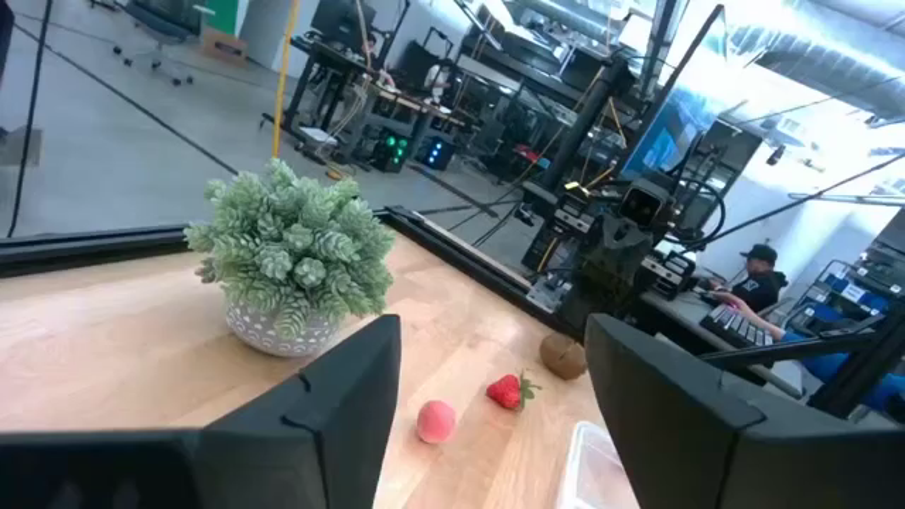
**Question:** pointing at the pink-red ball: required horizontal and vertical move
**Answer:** left by 2.4 centimetres; down by 18.2 centimetres

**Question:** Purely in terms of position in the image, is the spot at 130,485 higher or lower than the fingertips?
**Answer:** lower

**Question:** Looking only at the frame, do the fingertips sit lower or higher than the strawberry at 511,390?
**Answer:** higher

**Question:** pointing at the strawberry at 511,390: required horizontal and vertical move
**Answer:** right by 4.4 centimetres; down by 22.7 centimetres

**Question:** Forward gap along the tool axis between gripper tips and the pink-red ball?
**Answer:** 19.8 centimetres

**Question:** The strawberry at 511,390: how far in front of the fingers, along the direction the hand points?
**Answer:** 29.1 centimetres

